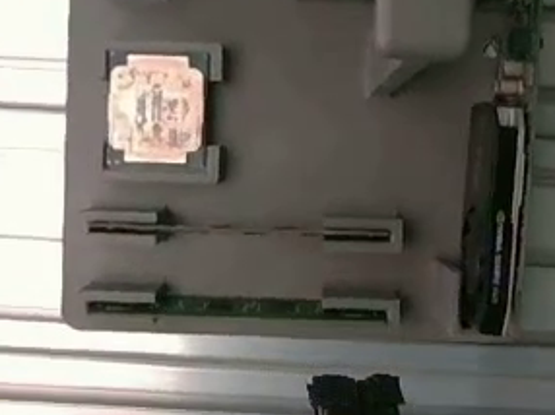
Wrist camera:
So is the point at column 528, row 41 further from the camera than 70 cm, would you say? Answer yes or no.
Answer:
no
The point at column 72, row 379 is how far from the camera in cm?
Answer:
38.4
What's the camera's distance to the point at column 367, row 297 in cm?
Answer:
34.8
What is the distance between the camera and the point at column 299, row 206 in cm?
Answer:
36.3
